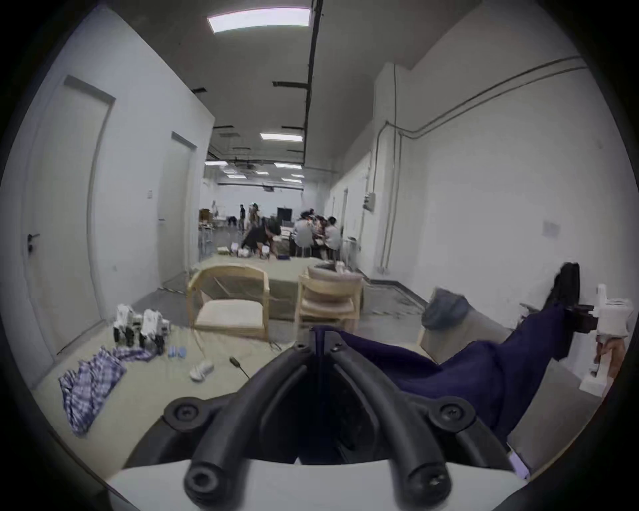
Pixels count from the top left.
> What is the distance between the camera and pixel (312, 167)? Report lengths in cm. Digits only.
677.2
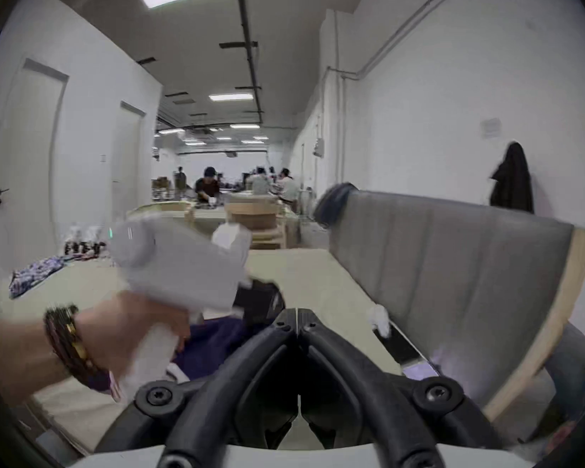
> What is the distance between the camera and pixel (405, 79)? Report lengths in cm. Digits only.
183.6
